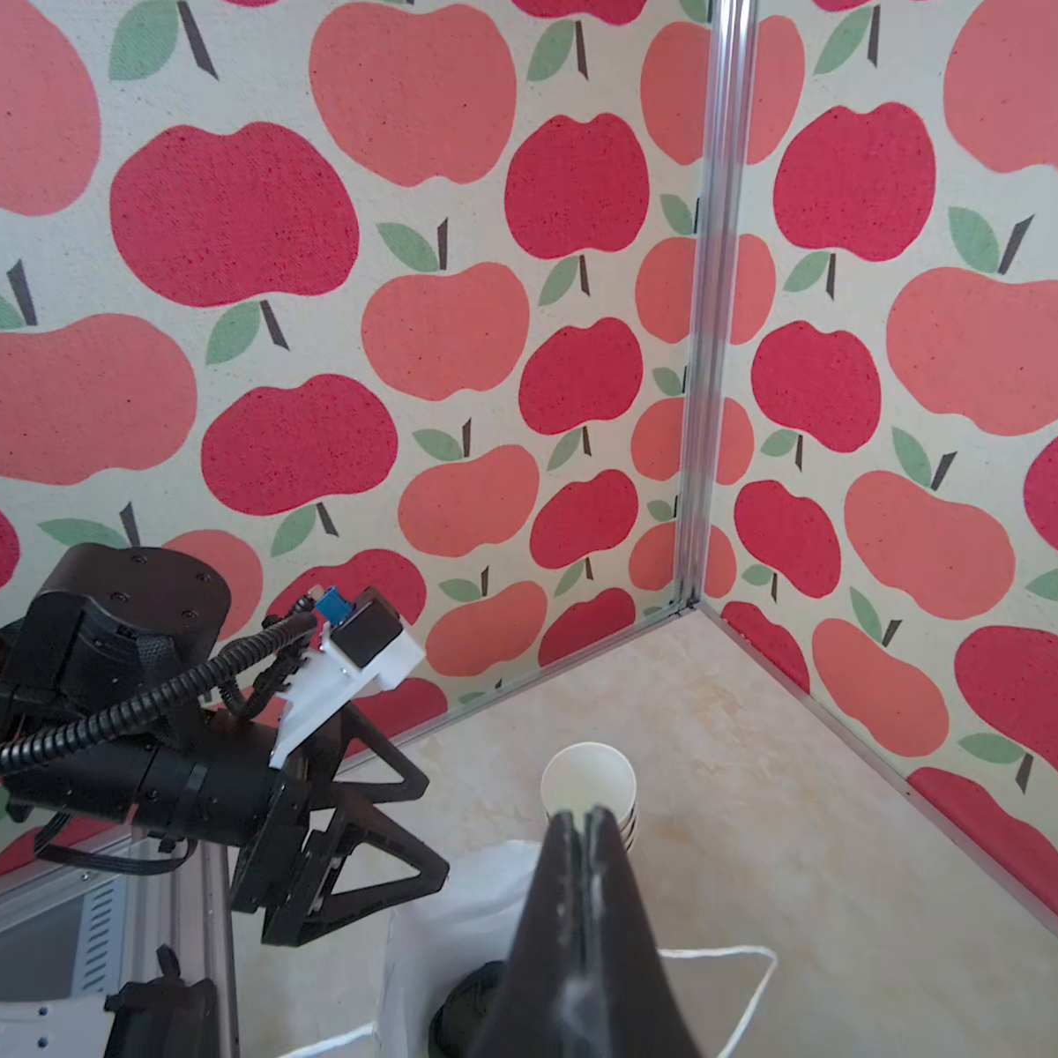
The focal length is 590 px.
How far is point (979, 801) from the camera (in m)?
0.662
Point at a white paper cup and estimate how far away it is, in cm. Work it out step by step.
Pixel: (591, 777)
Edge pixels: (546, 768), (635, 804)
Apparent size = √((635 − 546)² + (804 − 768)²) = 96 px
True size ≈ 8.9 cm
Depth = focal length × true size / apparent size = 590 × 8.9 / 96 = 54.7 cm
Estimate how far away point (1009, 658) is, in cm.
59.9
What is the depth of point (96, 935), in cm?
60.6
